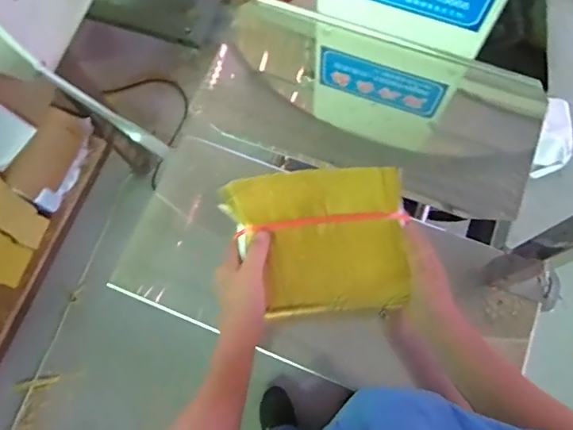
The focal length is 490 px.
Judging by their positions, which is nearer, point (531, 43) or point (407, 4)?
point (407, 4)

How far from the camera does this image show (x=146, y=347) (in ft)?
4.770

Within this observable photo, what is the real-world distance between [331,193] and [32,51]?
0.445 m

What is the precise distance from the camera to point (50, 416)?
1343 mm

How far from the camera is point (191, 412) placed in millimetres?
465

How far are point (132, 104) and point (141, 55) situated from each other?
0.574 ft

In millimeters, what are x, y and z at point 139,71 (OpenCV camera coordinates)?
(-492, -479, 1636)

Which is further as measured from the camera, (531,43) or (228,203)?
(531,43)

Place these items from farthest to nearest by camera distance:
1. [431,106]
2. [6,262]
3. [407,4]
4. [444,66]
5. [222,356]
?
1. [6,262]
2. [431,106]
3. [444,66]
4. [407,4]
5. [222,356]

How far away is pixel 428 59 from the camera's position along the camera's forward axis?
797 millimetres

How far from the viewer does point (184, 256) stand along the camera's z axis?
1556mm

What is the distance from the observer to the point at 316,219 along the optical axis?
575 millimetres

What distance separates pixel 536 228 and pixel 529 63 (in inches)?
30.10

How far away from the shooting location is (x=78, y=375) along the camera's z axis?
139.1 centimetres

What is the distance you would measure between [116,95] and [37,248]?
0.651 m

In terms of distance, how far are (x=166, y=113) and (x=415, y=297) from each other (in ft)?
4.292

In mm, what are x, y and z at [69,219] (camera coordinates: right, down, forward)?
(-510, 10, 1149)

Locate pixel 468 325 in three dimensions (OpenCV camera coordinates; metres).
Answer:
(0.201, 0.122, 0.539)

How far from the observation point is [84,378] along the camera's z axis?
139.5cm

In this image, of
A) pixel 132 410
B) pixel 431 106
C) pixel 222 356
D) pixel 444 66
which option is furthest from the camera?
pixel 132 410

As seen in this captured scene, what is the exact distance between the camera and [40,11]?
26.54 inches

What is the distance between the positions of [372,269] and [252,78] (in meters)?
0.873

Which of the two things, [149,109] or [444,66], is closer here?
[444,66]
